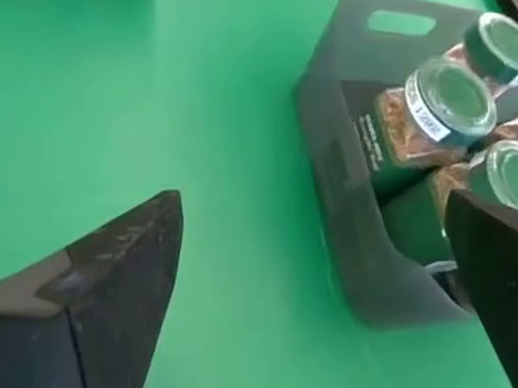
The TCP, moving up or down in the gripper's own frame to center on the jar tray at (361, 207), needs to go 66 mm down.
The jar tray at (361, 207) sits 149 mm from the gripper's fingertips.
